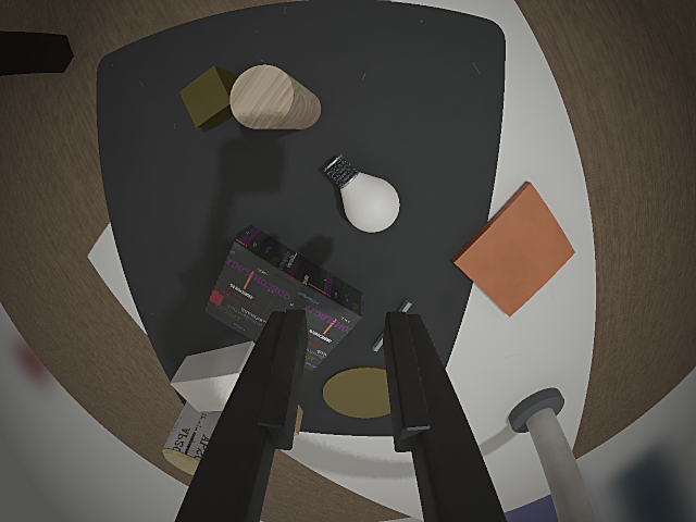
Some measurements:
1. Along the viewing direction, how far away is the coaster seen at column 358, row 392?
29.2 cm.
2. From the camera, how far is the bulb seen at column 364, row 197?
Roughly 16.8 cm.
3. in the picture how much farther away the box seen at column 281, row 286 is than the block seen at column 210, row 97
Depth difference is 5.2 cm.
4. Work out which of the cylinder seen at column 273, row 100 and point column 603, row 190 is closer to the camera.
Should be the cylinder seen at column 273, row 100.
